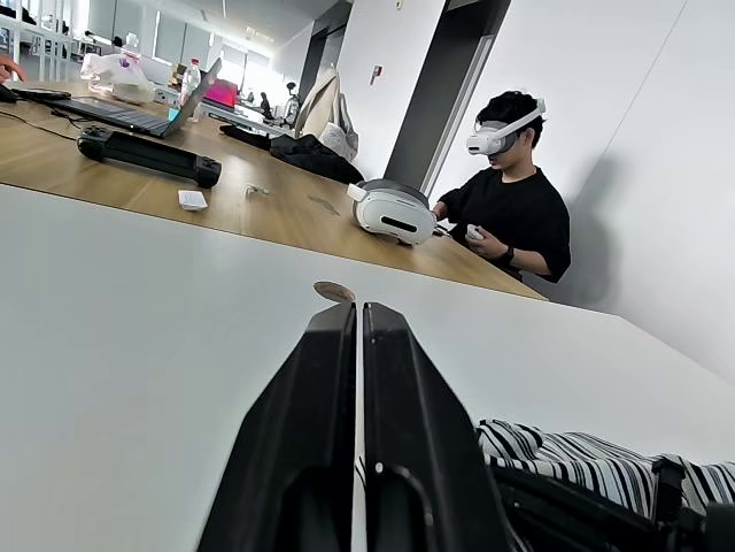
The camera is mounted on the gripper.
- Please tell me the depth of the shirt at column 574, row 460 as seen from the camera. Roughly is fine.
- 0.25 m, roughly.
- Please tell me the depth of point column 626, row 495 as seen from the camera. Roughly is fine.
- 0.24 m, roughly.
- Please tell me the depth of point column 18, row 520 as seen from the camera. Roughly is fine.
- 0.13 m, roughly.
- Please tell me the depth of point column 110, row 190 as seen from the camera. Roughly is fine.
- 0.44 m, roughly.
